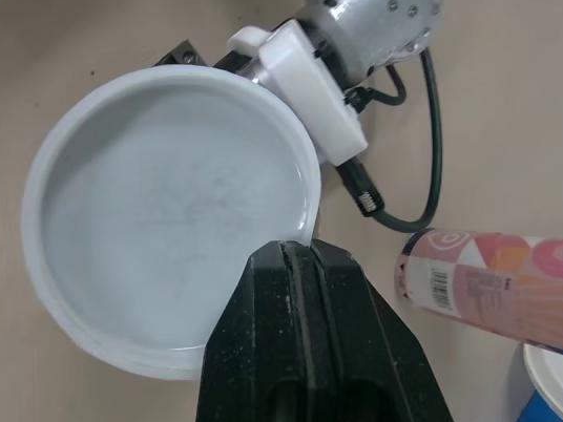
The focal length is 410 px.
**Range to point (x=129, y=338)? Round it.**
Depth: 4in.

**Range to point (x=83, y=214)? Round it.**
Depth: 4in.

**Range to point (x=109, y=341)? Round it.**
Depth: 4in.

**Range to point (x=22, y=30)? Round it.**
Depth: 7in.

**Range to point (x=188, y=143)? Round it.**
Depth: 4in.

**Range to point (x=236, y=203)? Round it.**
Depth: 4in.

